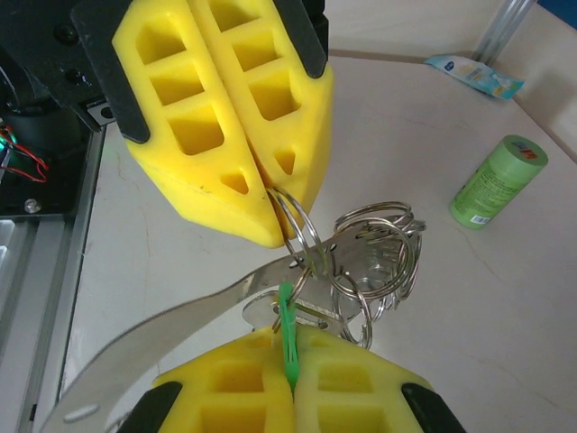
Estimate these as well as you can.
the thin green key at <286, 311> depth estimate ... 3.1 inches.
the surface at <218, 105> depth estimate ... 3.1 inches.
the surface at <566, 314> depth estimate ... 14.7 inches.
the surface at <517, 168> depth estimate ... 13.9 inches.
